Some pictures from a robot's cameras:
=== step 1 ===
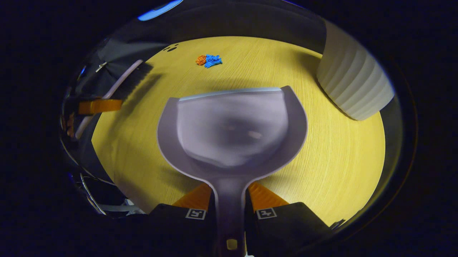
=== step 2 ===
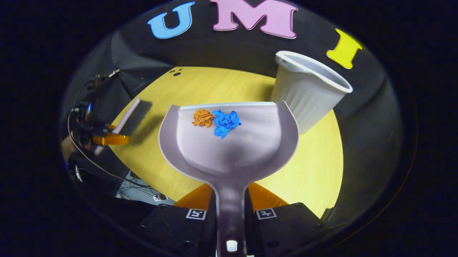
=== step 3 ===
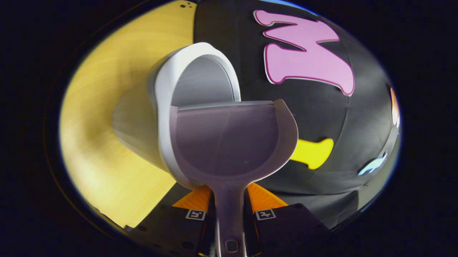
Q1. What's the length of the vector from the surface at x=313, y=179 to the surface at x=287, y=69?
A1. 50.8 cm

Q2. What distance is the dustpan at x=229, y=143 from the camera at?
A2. 15.5 cm

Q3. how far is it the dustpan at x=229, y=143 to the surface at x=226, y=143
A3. 0.4 cm

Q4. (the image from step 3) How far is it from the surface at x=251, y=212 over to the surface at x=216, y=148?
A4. 10.4 cm

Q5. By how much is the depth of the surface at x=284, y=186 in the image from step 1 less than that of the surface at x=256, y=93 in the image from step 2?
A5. 23.4 cm

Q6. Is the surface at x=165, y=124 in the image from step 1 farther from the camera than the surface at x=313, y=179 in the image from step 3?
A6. no

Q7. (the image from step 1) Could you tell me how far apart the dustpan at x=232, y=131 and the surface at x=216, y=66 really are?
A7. 18.0 cm

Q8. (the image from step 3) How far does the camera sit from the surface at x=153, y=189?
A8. 21.1 cm

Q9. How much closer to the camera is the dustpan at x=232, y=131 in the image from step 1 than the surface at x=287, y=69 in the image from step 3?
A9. 11.1 cm

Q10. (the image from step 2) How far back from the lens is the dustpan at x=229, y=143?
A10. 16.6 cm

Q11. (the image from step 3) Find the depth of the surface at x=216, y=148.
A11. 15.3 cm

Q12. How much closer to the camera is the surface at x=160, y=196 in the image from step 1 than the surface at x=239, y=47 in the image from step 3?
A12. 15.3 cm

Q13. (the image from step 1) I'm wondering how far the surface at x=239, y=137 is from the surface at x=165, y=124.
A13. 11.3 cm

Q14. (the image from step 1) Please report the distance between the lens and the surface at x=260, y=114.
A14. 15.9 cm

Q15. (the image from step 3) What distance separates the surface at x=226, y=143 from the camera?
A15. 15.5 cm

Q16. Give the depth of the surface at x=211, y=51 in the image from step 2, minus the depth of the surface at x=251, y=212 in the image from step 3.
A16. 35.3 cm

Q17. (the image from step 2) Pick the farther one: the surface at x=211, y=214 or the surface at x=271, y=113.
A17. the surface at x=271, y=113

